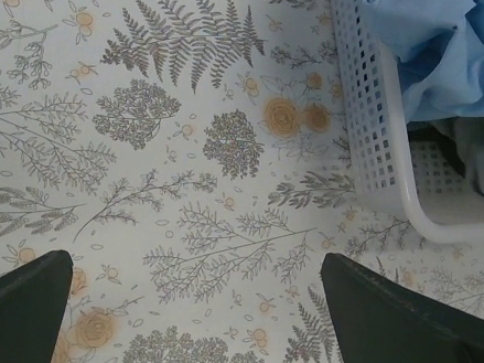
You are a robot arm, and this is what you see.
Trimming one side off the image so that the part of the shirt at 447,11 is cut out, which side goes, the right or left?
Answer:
right
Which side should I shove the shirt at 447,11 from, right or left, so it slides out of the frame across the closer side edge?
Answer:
left
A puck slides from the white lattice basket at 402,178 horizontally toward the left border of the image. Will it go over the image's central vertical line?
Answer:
yes
